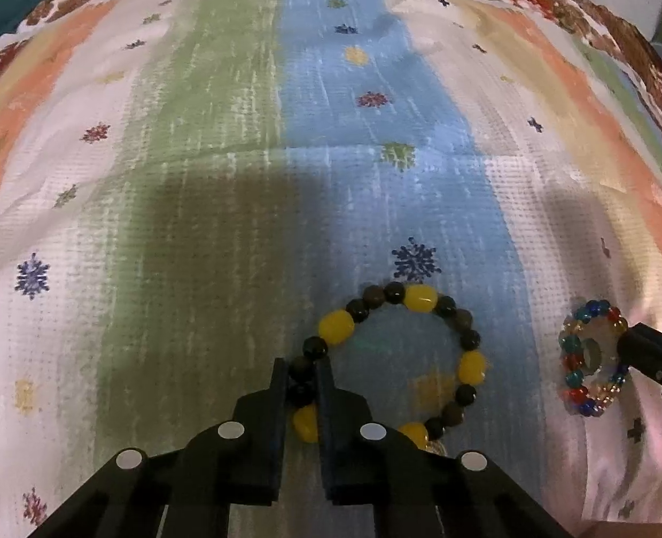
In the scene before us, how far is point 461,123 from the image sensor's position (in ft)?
0.610

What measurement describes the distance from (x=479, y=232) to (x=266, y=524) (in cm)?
16.0

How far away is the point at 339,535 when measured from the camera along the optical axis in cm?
9.3

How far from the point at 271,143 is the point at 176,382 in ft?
0.414

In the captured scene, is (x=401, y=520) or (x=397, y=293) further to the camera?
(x=397, y=293)

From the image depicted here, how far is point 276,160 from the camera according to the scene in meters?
0.157

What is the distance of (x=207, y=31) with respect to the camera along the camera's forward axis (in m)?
0.216

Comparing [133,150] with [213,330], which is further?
[133,150]

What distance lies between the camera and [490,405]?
4.81 inches

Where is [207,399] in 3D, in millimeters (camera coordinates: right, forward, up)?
(-46, 110, -49)

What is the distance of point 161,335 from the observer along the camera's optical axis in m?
0.117

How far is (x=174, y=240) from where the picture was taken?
5.29 inches

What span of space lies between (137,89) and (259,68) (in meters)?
0.089

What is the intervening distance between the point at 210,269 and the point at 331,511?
0.357 ft

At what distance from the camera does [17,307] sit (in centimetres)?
10.6

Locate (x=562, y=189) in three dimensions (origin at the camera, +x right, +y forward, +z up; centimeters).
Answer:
(15.3, 17.2, 5.4)

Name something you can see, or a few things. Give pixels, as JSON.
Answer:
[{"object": "multicoloured bracelet", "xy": [579, 360]}]
